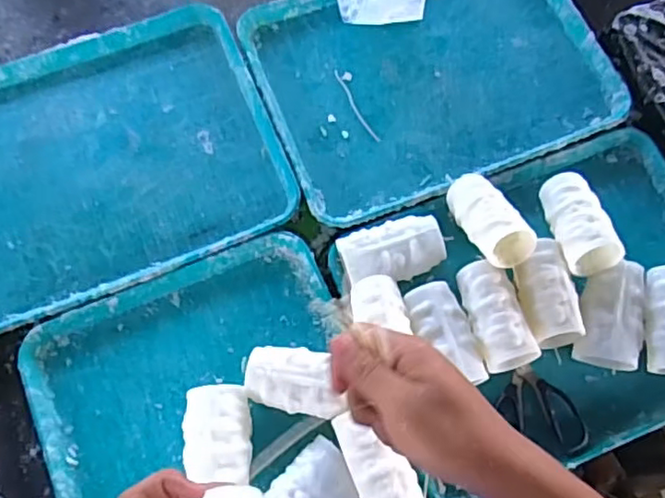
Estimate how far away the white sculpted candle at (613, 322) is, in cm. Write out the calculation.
Edges: (623, 259), (605, 368)
Actual span ≈ 12.5 cm
Apparent span = √((623 − 605)² + (368 − 259)²) = 110 px
Focal length ≈ 620 px
Distance = focal length × actual span ÷ apparent span = 620 × 12.5 ÷ 110 = 70.5 cm
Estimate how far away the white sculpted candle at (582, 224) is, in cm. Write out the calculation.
Edges: (555, 174), (602, 272)
Actual span ≈ 12.5 cm
Apparent span = √((602 − 555)² + (272 − 174)²) = 109 px
Distance = focal length × actual span ÷ apparent span = 620 × 12.5 ÷ 109 = 71.1 cm
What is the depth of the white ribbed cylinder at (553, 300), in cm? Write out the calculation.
Edges: (538, 238), (577, 340)
Actual span ≈ 12.2 cm
Apparent span = √((577 − 538)² + (340 − 238)²) = 109 px
Distance = focal length × actual span ÷ apparent span = 620 × 12.2 ÷ 109 = 69.4 cm
